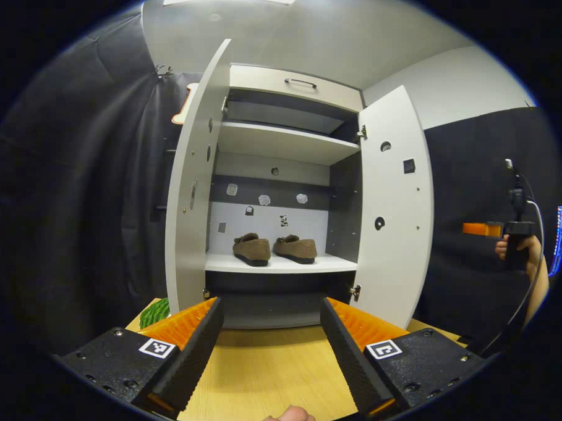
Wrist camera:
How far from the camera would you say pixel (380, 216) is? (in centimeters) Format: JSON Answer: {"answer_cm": 47.5}
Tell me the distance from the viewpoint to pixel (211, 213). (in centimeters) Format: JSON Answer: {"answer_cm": 72.1}
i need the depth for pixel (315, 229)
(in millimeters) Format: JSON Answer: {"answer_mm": 814}
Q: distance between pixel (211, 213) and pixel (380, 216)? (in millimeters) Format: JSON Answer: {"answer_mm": 582}
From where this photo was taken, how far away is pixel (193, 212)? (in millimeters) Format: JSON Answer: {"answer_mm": 306}
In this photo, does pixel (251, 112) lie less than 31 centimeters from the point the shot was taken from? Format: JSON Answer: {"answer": false}
